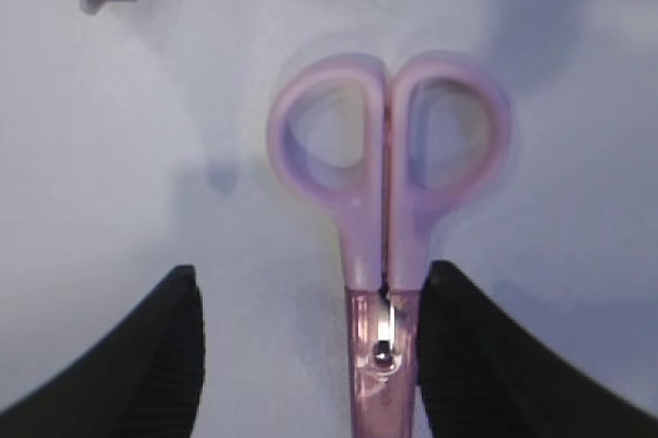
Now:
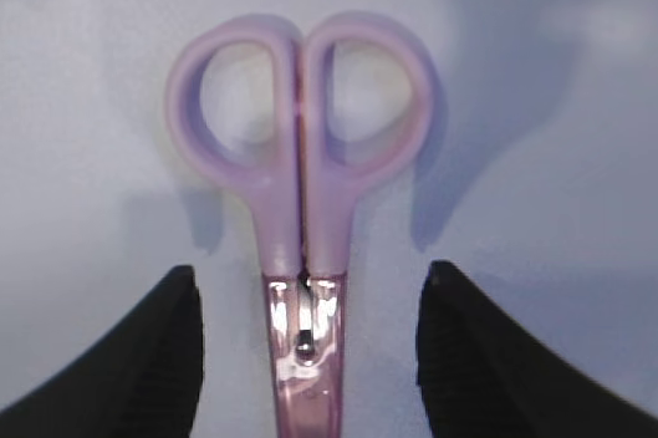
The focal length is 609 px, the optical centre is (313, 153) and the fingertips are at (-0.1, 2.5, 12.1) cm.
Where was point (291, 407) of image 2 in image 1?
[367, 411]
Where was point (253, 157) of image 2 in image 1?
[344, 181]
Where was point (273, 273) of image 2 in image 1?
[355, 286]
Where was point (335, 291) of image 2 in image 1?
[410, 305]
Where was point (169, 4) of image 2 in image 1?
[274, 45]
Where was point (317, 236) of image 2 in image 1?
[397, 254]
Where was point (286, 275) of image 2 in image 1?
[368, 289]
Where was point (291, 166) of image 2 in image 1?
[378, 190]
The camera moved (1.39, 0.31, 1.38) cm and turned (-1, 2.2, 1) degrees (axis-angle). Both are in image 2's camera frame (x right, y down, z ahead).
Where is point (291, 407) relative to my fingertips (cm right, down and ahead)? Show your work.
Match in image 1: (367, 411)
Lens distortion: small
With the camera's turn undone = (367, 411) rotated by (1, -2.2, -1) degrees = (348, 397)
Disparity in x = 348 - 291 = 57 px
Pixels from centre = 348 - 313 = 35 px
Depth = (focal length * move right - pixels from centre * move ahead) / disparity = (609 * 1.39 - 35 * 1.38) / 57 = (846.51 - 48.3) / 57 = 798.21 / 57 = 14.0 cm
Right of the camera = (x - centre x) * depth / focal length = (291 - 313) * 14.0 / 609 = -0.5 cm
Down from the camera = (y - centre y) * depth / focal length = (407 - 153) * 14.0 / 609 = 5.8 cm
From the fingertips = (right, down, depth) - fingertips = (-0.5, 5.8, 14.0) - (-0.1, 2.5, 12.1) = (-0.4, 3.3, 1.9) cm
Between the fingers? no
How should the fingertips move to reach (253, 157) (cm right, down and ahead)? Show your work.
Match in image 1: (344, 181)
Lens distortion: small
With the camera's turn undone = (344, 181) rotated by (1, -2.2, -1) degrees = (321, 170)
Disparity in x = 321 - 253 = 68 px
Pixels from centre = 321 - 313 = 8 px
Depth = (focal length * move right - pixels from centre * move ahead) / disparity = (609 * 1.39 - 8 * 1.38) / 68 = (846.51 - 11.04) / 68 = 835.47 / 68 = 12.3 cm
Right of the camera = (x - centre x) * depth / focal length = (253 - 313) * 12.3 / 609 = -1.2 cm
Down from the camera = (y - centre y) * depth / focal length = (157 - 153) * 12.3 / 609 = 0.1 cm
From the fingertips = (right, down, depth) - fingertips = (-1.2, 0.1, 12.3) - (-0.1, 2.5, 12.1) = (-1.1, -2.4, 0.2) cm
Between the fingers? no
